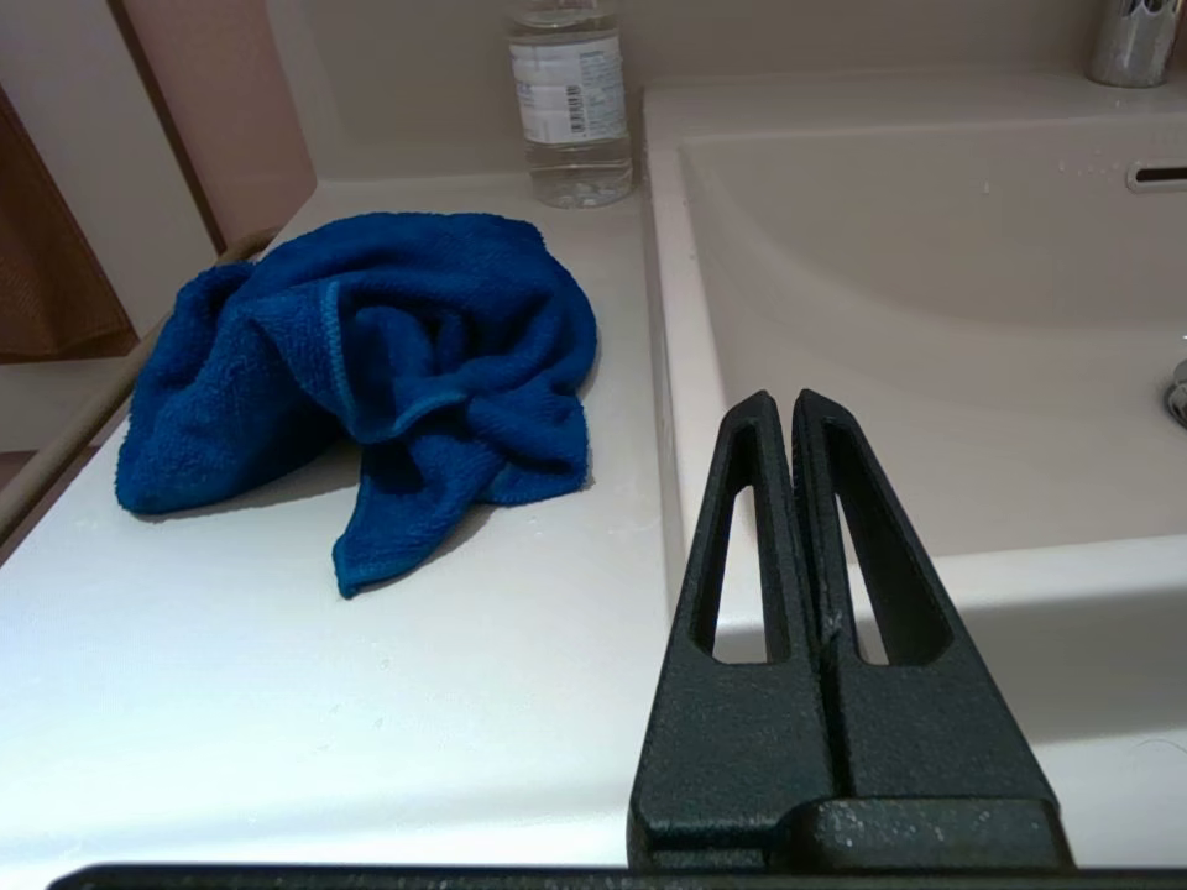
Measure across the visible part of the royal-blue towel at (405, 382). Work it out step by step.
Physical span ≈ 17.6 cm
Edges: (116, 498), (591, 308)
Span in pixels = √((591 - 116)² + (498 - 308)²) = 512 px
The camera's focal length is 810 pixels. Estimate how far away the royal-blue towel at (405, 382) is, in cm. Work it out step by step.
Distance = focal length × physical span / span in pixels = 810 × 17.6 / 512 = 27.8 cm
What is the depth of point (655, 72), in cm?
51.3
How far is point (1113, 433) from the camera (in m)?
0.417
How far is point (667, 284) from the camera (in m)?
0.280
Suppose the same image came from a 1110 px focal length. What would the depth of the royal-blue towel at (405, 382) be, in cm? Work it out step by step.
Distance = focal length × physical span / span in pixels = 1110 × 17.6 / 512 = 38.2 cm
